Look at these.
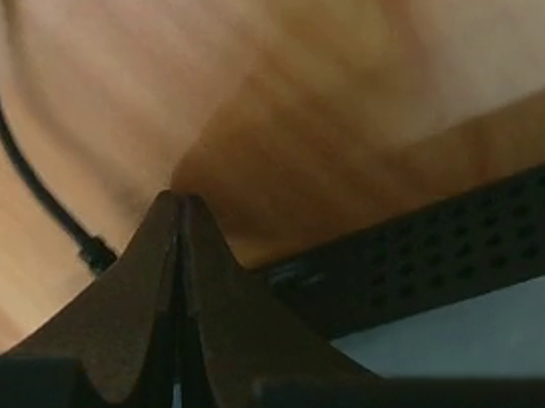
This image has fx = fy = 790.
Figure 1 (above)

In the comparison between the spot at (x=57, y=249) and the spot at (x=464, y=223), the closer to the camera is the spot at (x=464, y=223).
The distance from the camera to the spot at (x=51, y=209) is 15.2 cm.
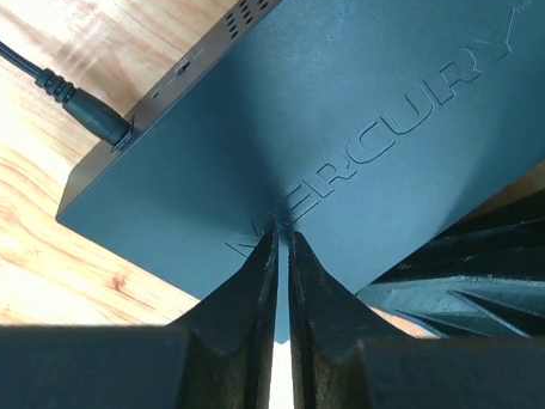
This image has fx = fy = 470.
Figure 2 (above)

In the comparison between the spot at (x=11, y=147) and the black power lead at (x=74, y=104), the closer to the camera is the black power lead at (x=74, y=104).
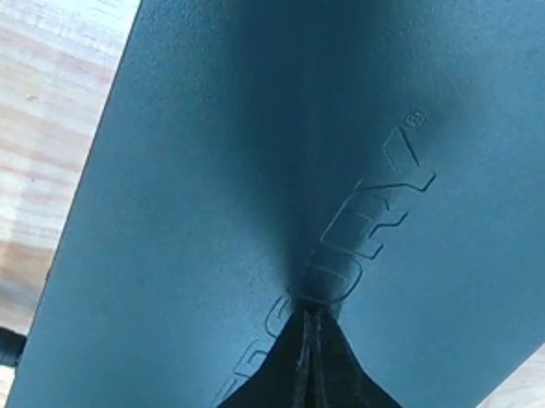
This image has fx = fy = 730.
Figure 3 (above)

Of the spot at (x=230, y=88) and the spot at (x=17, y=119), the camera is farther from the spot at (x=17, y=119).
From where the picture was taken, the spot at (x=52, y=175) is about 15.7 cm away.
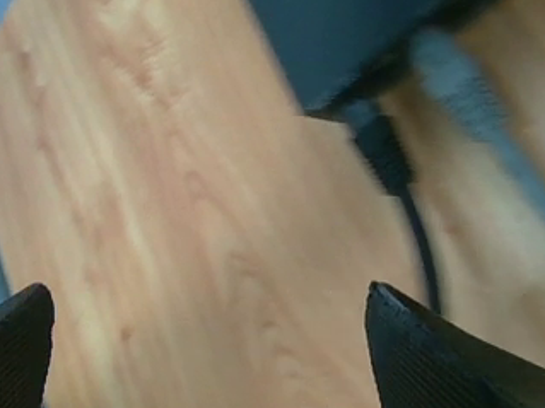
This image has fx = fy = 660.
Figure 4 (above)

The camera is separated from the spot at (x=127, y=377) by 30.6 cm.
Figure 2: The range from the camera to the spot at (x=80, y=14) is 12.3 cm.
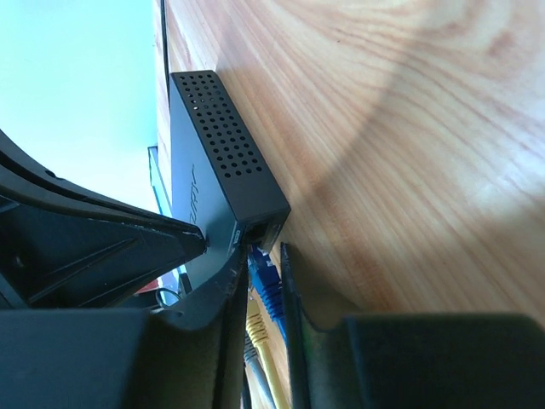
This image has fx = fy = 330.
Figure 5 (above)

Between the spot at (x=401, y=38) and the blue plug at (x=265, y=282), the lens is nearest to the spot at (x=401, y=38).
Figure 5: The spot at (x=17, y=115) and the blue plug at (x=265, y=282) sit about 41.3 cm from each other.
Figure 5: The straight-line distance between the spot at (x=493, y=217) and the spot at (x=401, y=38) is 4.4 cm.
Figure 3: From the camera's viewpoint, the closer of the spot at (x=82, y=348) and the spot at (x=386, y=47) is the spot at (x=386, y=47).
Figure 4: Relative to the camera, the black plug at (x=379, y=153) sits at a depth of 20.0 cm.
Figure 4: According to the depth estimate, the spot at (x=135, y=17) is 30.6 cm from the camera.
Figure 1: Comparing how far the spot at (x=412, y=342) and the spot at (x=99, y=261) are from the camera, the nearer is the spot at (x=412, y=342).
